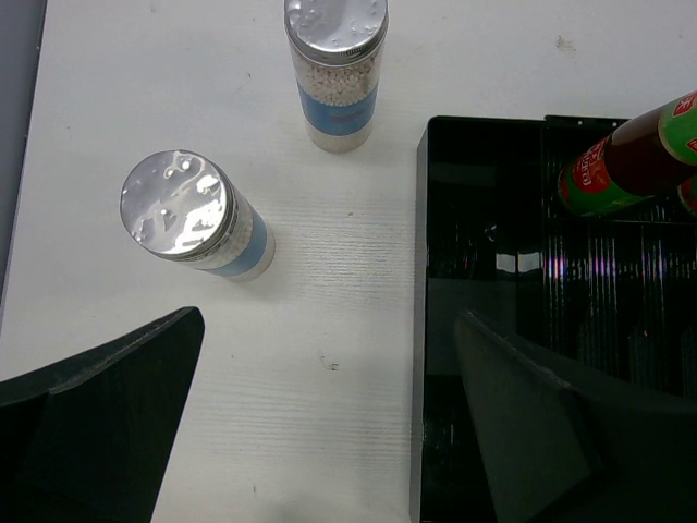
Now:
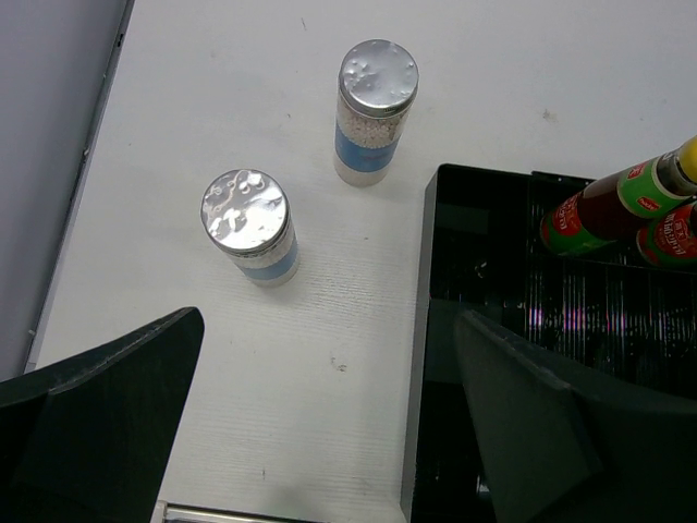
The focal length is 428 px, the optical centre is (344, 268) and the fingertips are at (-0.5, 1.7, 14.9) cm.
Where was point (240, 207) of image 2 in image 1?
[167, 200]
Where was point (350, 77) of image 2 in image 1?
[296, 15]
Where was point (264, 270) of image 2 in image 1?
[225, 268]
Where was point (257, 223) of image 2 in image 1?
[191, 219]
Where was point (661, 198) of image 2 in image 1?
out of view
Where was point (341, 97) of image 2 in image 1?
[291, 43]
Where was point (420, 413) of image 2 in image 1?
[423, 412]
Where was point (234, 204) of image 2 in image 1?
[160, 197]
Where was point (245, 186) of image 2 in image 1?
[171, 173]
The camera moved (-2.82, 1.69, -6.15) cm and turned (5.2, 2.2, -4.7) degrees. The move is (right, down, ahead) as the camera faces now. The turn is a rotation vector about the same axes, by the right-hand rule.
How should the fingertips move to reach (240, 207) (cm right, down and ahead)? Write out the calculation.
Match in image 1: (167, 200)
Lens distortion: small
Without the rotation = (167, 200) rotated by (-5.2, -2.2, 4.7) degrees = (154, 224)
Shift in x = 154 - 240 = -86 px
Pixels from centre = 154 - 344 = -190 px
Depth = (focal length * move right - pixels from centre * move ahead) / shift = (428 * (-2.82) - (-190) * (-6.15)) / (-86) = (-1206.96 - 1168.5) / (-86) = -2375.46 / (-86) = 27.6 cm
Right of the camera = (x - centre x) * depth / focal length = (240 - 344) * 27.6 / 428 = -6.7 cm
Down from the camera = (y - centre y) * depth / focal length = (207 - 268) * 27.6 / 428 = -3.9 cm
From the fingertips = (right, down, depth) - fingertips = (-6.7, -3.9, 27.6) - (-0.5, 1.7, 14.9) = (-6.2, -5.6, 12.7) cm
Between the fingers? no
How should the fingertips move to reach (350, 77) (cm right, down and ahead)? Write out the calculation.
Match in image 1: (296, 15)
Lens distortion: small
Without the rotation = (296, 15) rotated by (-5.2, -2.2, 4.7) degrees = (300, 60)
Shift in x = 300 - 350 = -50 px
Pixels from centre = 300 - 344 = -44 px
Depth = (focal length * move right - pixels from centre * move ahead) / shift = (428 * (-2.82) - (-44) * (-6.15)) / (-50) = (-1206.96 - 270.6) / (-50) = -1477.56 / (-50) = 29.6 cm
Right of the camera = (x - centre x) * depth / focal length = (350 - 344) * 29.6 / 428 = 0.4 cm
Down from the camera = (y - centre y) * depth / focal length = (77 - 268) * 29.6 / 428 = -13.2 cm
From the fingertips = (right, down, depth) - fingertips = (0.4, -13.2, 29.6) - (-0.5, 1.7, 14.9) = (0.9, -14.9, 14.7) cm
Between the fingers? no
